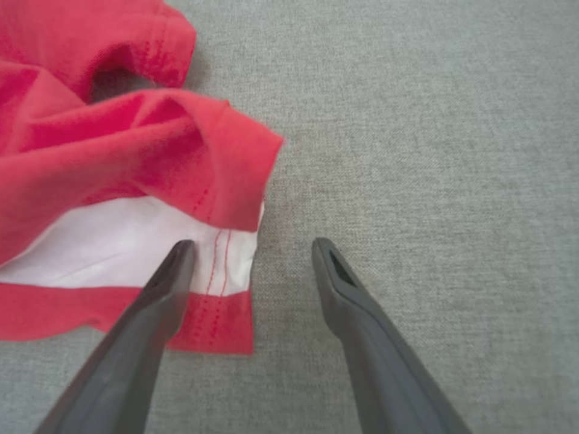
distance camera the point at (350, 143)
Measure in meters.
0.130 m
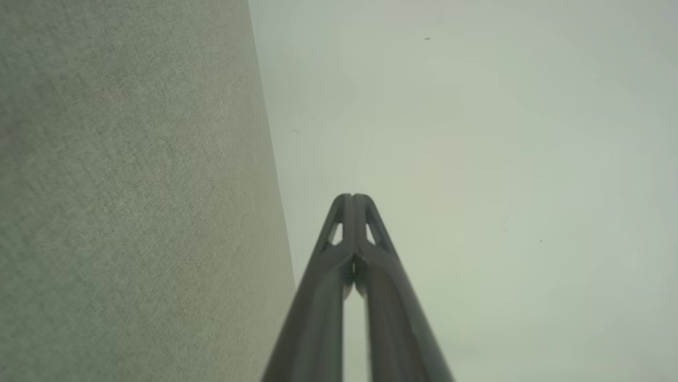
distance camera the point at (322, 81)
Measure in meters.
0.581 m
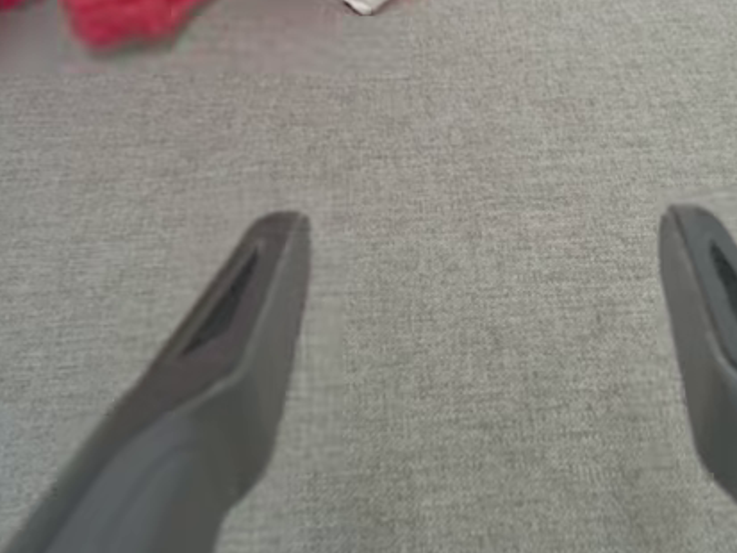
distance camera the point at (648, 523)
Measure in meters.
0.163 m
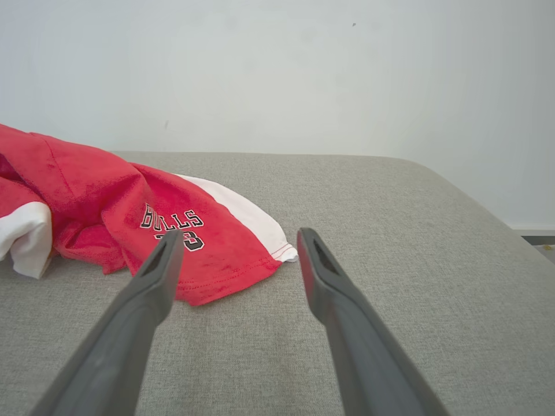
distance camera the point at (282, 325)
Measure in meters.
0.201 m
